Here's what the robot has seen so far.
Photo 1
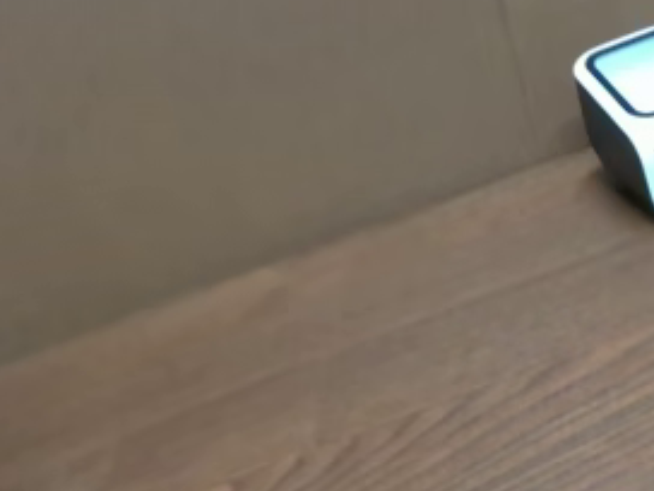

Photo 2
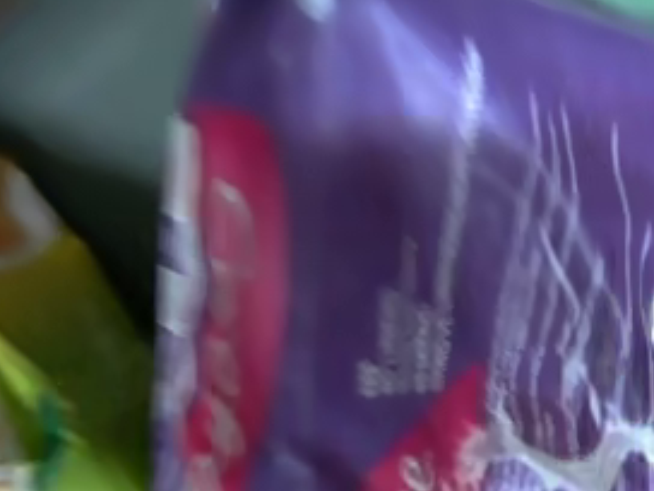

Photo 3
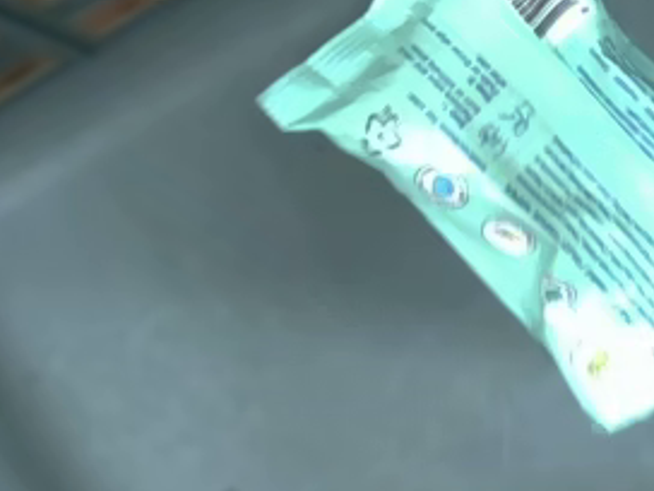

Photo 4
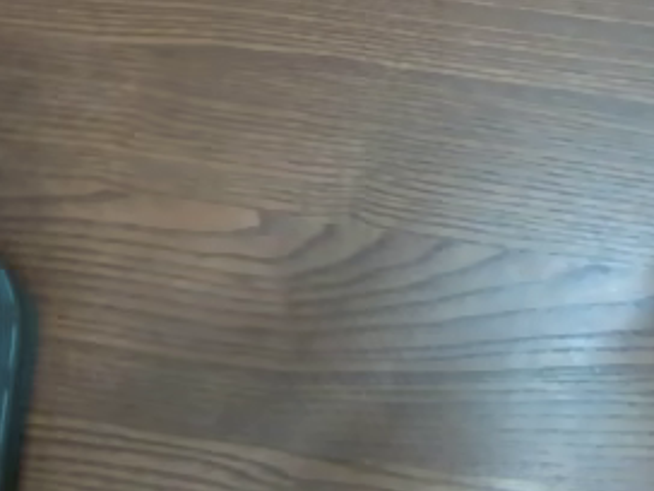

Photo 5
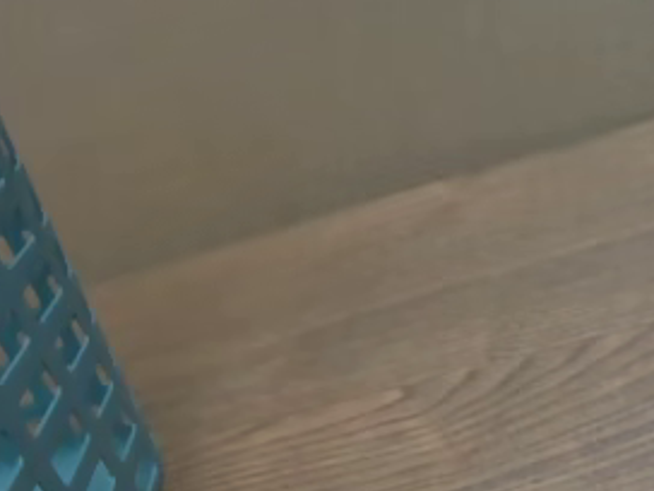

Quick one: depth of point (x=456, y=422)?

From the viewpoint of this photo, point (x=456, y=422) is 14.4 in away.

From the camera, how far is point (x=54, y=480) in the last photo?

The distance between the lens and point (x=54, y=480) in the last photo is 10.9 in.

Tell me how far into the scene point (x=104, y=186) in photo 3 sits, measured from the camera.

The photo places point (x=104, y=186) in photo 3 at a depth of 8.6 in.

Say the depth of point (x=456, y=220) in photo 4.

The depth of point (x=456, y=220) in photo 4 is 16.3 in.

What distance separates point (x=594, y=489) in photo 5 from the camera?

Judging by eye, point (x=594, y=489) in photo 5 is 11.6 in from the camera.

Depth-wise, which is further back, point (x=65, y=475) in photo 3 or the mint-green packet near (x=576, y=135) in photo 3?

Of point (x=65, y=475) in photo 3 and the mint-green packet near (x=576, y=135) in photo 3, the more distant from the viewpoint is point (x=65, y=475) in photo 3.

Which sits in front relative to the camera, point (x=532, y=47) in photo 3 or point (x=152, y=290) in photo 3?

When point (x=532, y=47) in photo 3 and point (x=152, y=290) in photo 3 are compared by distance to the camera, the closer is point (x=532, y=47) in photo 3.

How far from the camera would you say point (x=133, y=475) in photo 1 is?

From the lens, point (x=133, y=475) in photo 1 is about 17.8 in away.

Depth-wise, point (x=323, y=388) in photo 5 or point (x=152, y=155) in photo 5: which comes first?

In the comparison between point (x=323, y=388) in photo 5 and point (x=152, y=155) in photo 5, the closer to the camera is point (x=323, y=388) in photo 5.

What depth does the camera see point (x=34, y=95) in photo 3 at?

Looking through the camera, point (x=34, y=95) in photo 3 is about 8.4 in away.

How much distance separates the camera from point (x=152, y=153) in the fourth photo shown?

Point (x=152, y=153) in the fourth photo shown appears at a camera distance of 17.5 in.

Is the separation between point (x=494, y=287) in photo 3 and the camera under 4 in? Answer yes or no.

no

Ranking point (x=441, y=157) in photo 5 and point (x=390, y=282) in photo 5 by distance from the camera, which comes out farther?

Given point (x=441, y=157) in photo 5 and point (x=390, y=282) in photo 5, the farther one from the lens is point (x=441, y=157) in photo 5.

